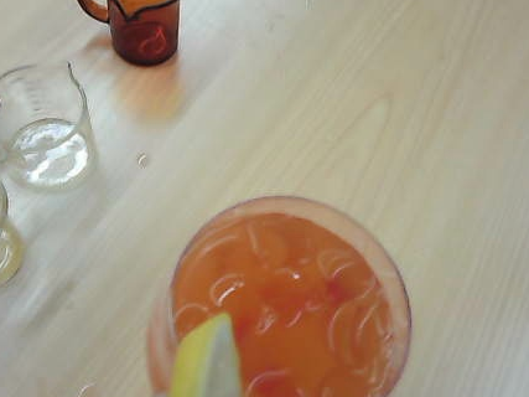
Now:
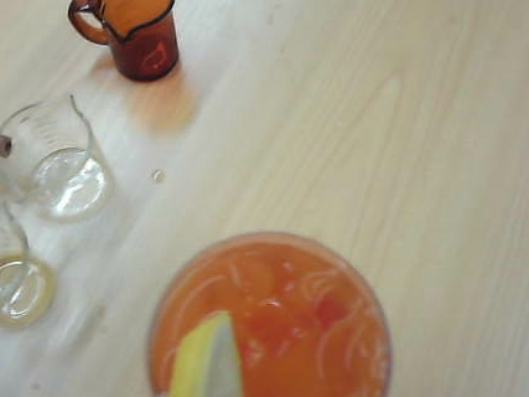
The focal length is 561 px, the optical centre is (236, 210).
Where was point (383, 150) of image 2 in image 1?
[366, 167]
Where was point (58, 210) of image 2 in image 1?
[35, 179]
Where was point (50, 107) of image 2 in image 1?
[43, 72]
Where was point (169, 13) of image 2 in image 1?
[177, 0]
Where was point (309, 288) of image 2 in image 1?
[324, 264]
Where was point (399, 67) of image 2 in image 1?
[388, 92]
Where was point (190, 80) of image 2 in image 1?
[185, 71]
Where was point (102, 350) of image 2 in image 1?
[65, 326]
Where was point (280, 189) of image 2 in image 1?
[264, 190]
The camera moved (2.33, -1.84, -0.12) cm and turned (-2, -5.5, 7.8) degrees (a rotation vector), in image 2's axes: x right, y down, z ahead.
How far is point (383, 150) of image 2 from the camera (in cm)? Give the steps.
Match in image 1: (366, 167)
Lens distortion: small
Without the rotation = (366, 167) rotated by (2, 5.5, -7.8) degrees = (416, 124)
Parallax in x = 416 − 383 = 33 px
Pixels from centre = 416 − 236 = 180 px
Depth = (focal length × move right − pixels from centre × move ahead) / parallax = (561 × 2.33 − 180 × (-0.12)) / 33 = (1307.13 − (-21.6)) / 33 = 1328.73 / 33 = 40.3 cm
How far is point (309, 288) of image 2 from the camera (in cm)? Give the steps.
Match in image 1: (324, 264)
Lens distortion: small
Without the rotation = (324, 264) rotated by (2, 5.5, -7.8) degrees = (385, 229)
Parallax in x = 385 − 309 = 76 px
Pixels from centre = 385 − 236 = 149 px
Depth = (focal length × move right − pixels from centre × move ahead) / parallax = (561 × 2.33 − 149 × (-0.12)) / 76 = (1307.13 − (-17.88)) / 76 = 1325.01 / 76 = 17.4 cm
